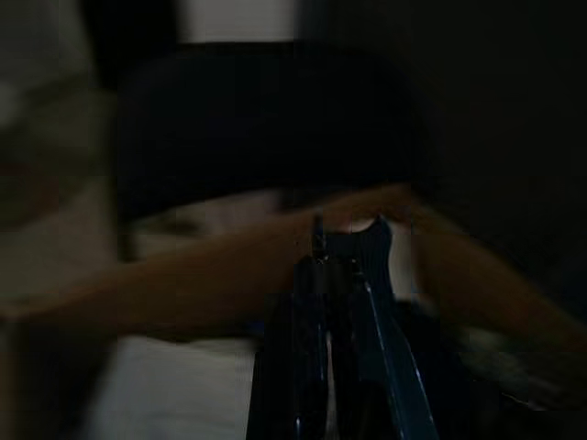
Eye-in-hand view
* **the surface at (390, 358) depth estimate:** 6.9 cm.
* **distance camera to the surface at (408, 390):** 6.5 cm.
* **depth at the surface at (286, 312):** 8.1 cm.
